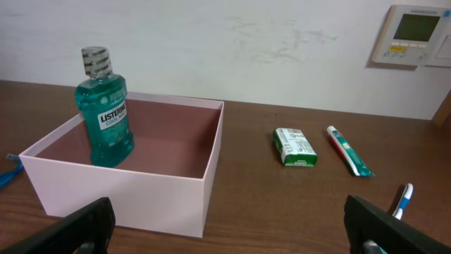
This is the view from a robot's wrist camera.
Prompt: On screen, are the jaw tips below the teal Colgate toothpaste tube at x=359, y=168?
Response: yes

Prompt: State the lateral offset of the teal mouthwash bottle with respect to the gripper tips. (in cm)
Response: 15.9 cm to the left

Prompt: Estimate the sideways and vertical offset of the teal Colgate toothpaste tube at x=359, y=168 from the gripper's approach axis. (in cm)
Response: 23.1 cm to the right; 15.6 cm down

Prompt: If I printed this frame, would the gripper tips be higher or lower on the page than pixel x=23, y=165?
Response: lower

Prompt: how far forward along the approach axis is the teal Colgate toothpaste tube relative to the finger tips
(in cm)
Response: around 25.3 cm

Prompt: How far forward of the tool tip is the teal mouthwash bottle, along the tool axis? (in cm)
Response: around 21.2 cm

